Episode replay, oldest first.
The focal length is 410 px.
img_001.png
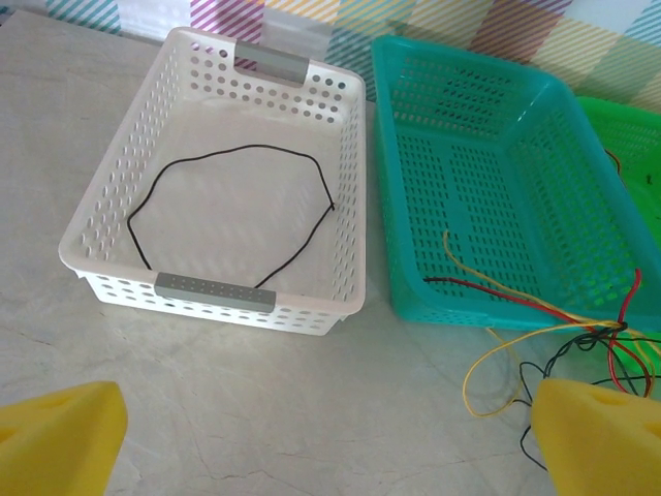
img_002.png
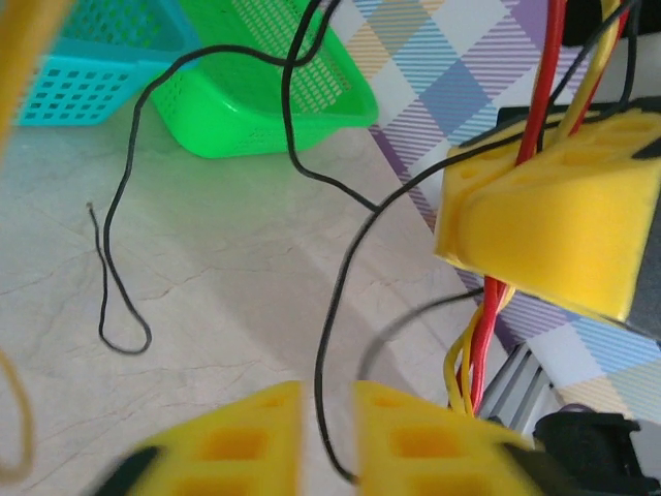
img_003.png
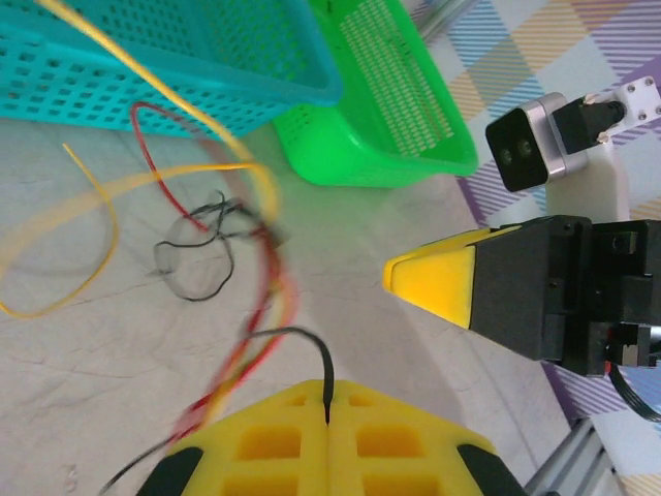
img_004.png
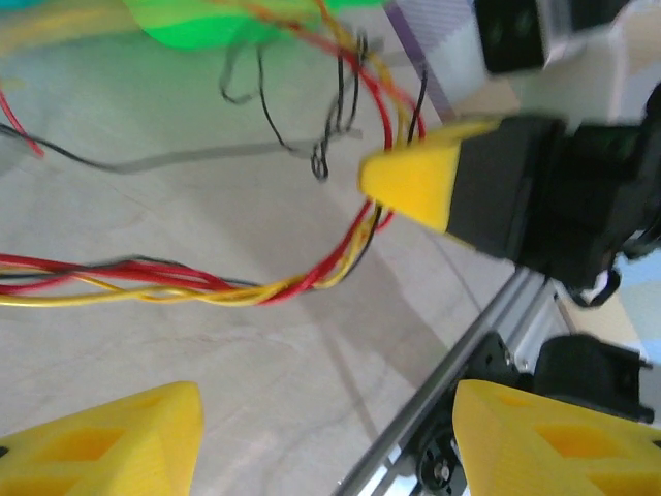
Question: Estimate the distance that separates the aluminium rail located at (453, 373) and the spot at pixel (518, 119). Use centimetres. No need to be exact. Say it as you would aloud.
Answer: Thirty-two centimetres.

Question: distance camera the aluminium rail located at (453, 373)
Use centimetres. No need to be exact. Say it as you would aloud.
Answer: Forty-two centimetres.

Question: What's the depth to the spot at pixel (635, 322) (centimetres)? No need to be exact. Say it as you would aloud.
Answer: Fifty-eight centimetres.

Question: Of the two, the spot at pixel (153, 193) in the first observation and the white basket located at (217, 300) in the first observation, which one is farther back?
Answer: The spot at pixel (153, 193) in the first observation.

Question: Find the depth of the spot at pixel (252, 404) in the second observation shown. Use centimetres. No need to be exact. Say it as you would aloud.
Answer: Eight centimetres.

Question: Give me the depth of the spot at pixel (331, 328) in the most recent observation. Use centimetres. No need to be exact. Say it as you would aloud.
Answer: Thirty-four centimetres.

